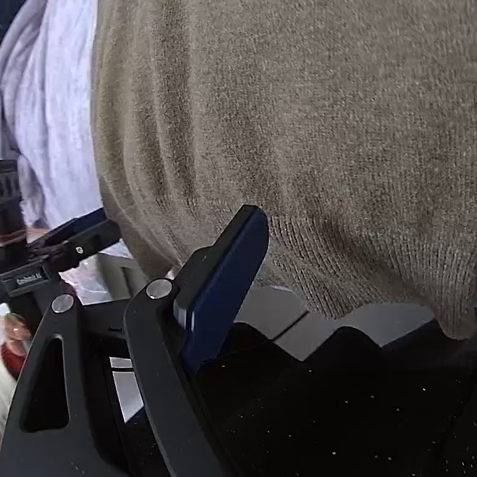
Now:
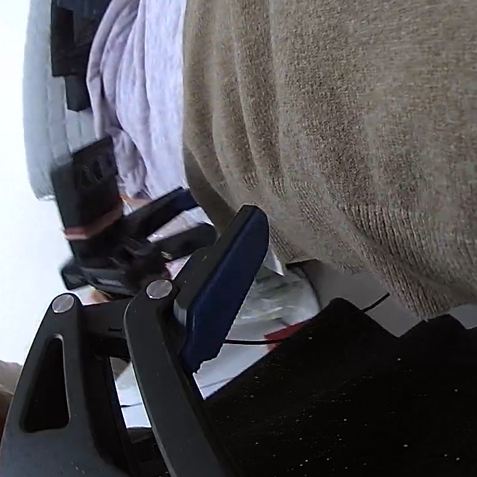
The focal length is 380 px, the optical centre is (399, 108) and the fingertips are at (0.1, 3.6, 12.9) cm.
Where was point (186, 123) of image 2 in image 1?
[96, 147]
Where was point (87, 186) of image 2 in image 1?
[2, 198]
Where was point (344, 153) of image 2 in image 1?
[257, 172]
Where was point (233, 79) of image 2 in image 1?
[148, 106]
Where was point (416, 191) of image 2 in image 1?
[319, 202]
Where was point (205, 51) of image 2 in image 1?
[116, 77]
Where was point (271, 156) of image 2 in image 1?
[185, 178]
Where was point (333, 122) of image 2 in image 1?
[247, 146]
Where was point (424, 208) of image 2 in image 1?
[327, 216]
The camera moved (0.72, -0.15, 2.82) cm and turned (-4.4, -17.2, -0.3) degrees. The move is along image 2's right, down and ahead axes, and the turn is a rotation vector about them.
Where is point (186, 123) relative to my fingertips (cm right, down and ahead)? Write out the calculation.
In image 1: (96, 147)
Lens distortion: too large to triangulate
Estimated depth ≈ 28.2 cm
Right of the camera ≈ -17.8 cm
Down from the camera ≈ 1.3 cm
From the fingertips = (right, down, depth) - fingertips = (-17.8, 1.3, 28.2) - (0.1, 3.6, 12.9) = (-17.9, -2.3, 15.3) cm
Between the fingers? no
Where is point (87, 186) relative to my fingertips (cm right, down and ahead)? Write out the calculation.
In image 1: (2, 198)
Lens distortion: too large to triangulate
Estimated depth ≈ 20.5 cm
Right of the camera ≈ -23.1 cm
Down from the camera ≈ 5.8 cm
From the fingertips = (right, down, depth) - fingertips = (-23.1, 5.8, 20.5) - (0.1, 3.6, 12.9) = (-23.2, 2.2, 7.6) cm
Between the fingers? no
